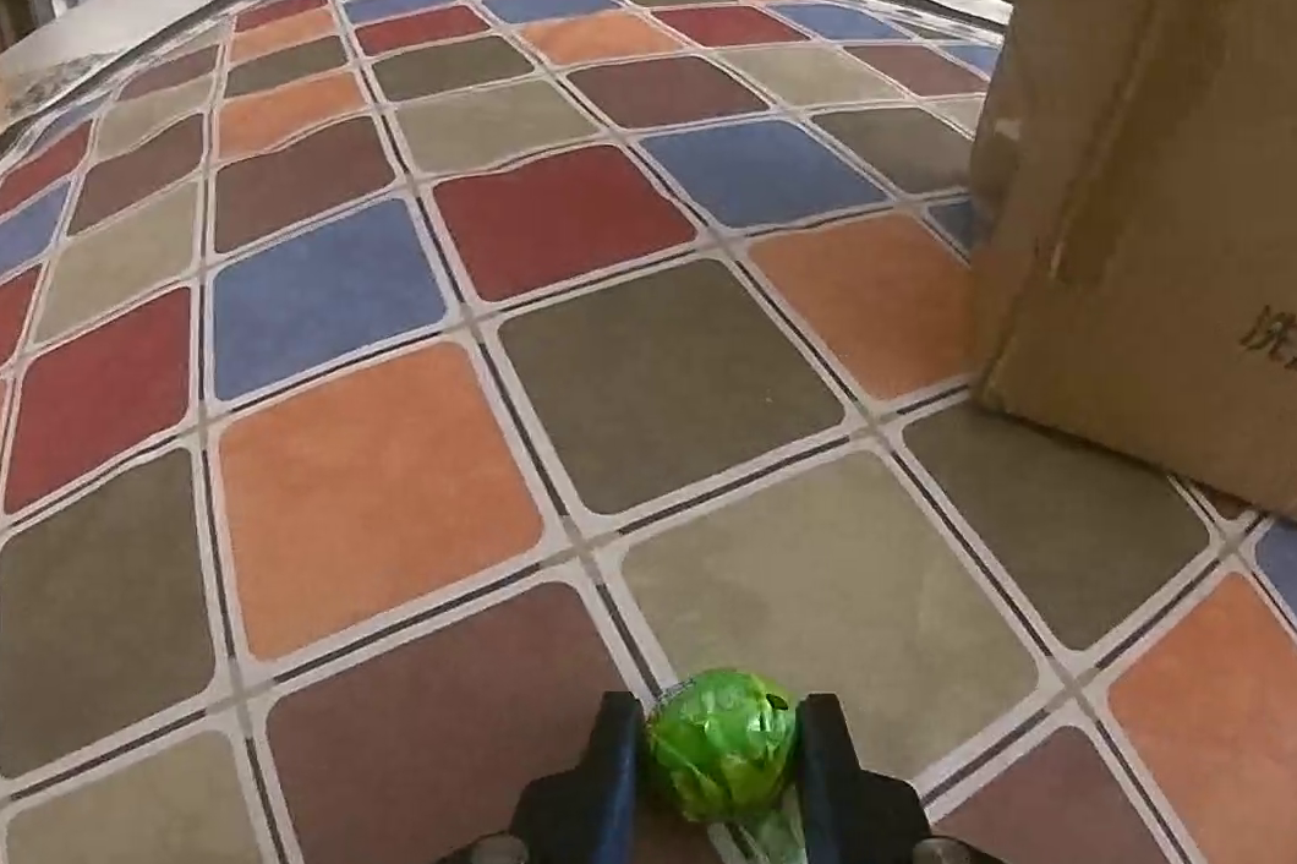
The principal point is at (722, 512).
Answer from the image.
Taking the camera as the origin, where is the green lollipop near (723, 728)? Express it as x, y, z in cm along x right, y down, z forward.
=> (0.1, 3.0, 10.8)
